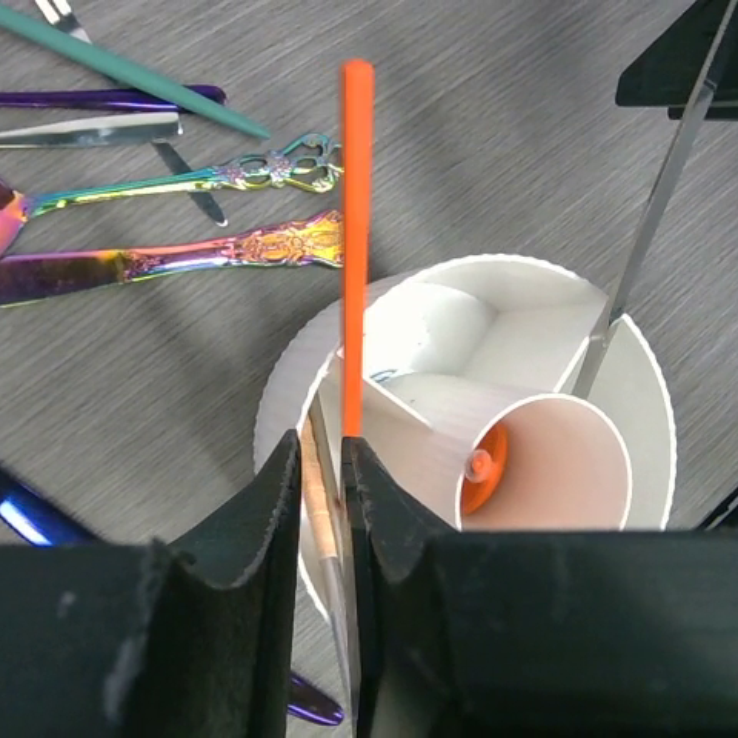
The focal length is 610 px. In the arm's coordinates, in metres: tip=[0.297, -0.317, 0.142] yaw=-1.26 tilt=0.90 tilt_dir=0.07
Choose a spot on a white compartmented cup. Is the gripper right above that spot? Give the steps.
White compartmented cup: pixel (489, 329)
Where the gripper would land: (278, 424)
Gap right in the picture ≈ 0.103 m
Gap up in the picture ≈ 0.035 m
Picture right, in the arm's axes = (cos(yaw), sin(yaw)) = (cos(-1.26), sin(-1.26)) = (0.306, -0.952)
Picture up, in the arm's axes = (-sin(yaw), cos(yaw)) = (0.952, 0.306)
Move = gap right × picture right + gap up × picture up = 0.103 × (0.306, -0.952) + 0.035 × (0.952, 0.306) = (0.065, -0.087) m
Target = tip + move = (0.297, -0.317) + (0.065, -0.087) = (0.362, -0.404) m
Distance to move = √(0.065² + (-0.087)²) = 0.109 m
Lined up (within 0.02 m)? 0.109 ≥ 0.02, so no
